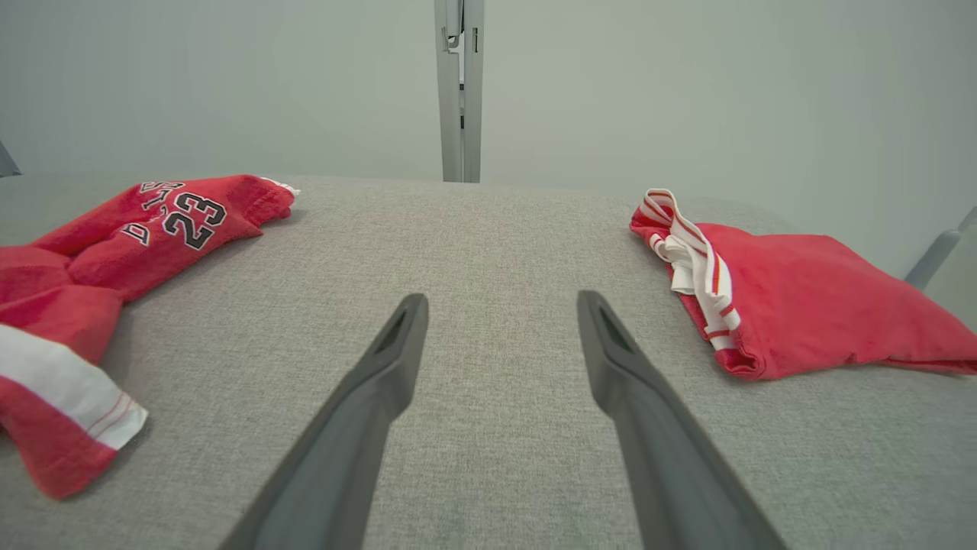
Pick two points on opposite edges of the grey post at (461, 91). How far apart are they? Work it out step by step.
Real size ≈ 7.3 cm
Opposite edges: (439, 91), (481, 91)
Apparent size = 481 - 439 = 42 px
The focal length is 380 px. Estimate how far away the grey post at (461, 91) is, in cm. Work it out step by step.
Depth = focal length × real size / apparent size = 380 × 7.3 / 42 = 66.0 cm
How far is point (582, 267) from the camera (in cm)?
29.6
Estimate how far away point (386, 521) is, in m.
0.15
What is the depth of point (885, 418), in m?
0.20
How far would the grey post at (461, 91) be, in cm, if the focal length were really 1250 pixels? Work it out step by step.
Depth = focal length × real size / apparent size = 1250 × 7.3 / 42 = 217.3 cm
